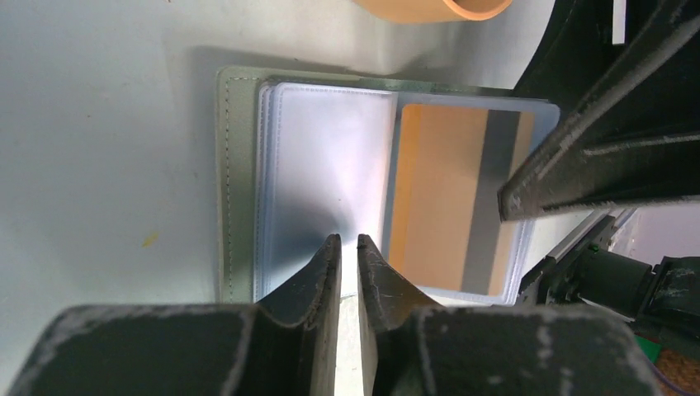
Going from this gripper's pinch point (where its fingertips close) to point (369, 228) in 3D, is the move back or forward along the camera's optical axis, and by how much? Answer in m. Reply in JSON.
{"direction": "forward", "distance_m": 0.019}

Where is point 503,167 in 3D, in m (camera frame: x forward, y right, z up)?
(0.147, 0.063, 0.013)

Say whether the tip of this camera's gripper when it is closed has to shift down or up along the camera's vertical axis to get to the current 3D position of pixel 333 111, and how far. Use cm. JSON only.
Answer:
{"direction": "up", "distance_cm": 5.1}

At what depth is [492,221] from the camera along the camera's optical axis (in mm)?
153

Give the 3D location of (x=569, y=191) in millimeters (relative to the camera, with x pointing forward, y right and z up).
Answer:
(131, 81, 3)

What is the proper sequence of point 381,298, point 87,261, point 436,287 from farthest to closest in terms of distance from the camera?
point 436,287
point 87,261
point 381,298

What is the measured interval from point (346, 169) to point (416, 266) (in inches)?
2.35

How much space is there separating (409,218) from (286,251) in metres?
0.061

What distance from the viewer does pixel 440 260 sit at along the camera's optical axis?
16.5cm

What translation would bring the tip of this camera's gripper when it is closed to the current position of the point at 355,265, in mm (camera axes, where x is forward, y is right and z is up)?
(21, 3, -14)

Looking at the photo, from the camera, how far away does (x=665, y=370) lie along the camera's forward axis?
639 mm

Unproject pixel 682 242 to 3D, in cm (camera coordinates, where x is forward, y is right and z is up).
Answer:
(59.9, 56.3, -7.3)

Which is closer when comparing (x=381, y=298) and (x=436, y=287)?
(x=381, y=298)

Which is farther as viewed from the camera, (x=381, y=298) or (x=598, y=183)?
(x=598, y=183)

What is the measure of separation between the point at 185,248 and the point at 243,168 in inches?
1.29

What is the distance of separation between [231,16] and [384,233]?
0.367 ft

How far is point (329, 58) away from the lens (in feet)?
0.441

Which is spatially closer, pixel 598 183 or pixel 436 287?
pixel 598 183

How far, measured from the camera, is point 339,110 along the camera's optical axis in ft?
0.448

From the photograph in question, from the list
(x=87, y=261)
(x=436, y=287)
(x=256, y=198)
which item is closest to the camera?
(x=87, y=261)

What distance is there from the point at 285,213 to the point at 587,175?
0.112 meters

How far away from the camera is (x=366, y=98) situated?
14.5 centimetres

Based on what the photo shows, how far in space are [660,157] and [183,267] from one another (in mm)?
172

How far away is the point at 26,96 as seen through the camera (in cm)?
8.4

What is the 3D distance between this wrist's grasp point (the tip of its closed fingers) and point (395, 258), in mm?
35

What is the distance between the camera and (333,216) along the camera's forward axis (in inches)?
5.93

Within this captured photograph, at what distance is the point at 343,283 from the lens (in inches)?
6.64
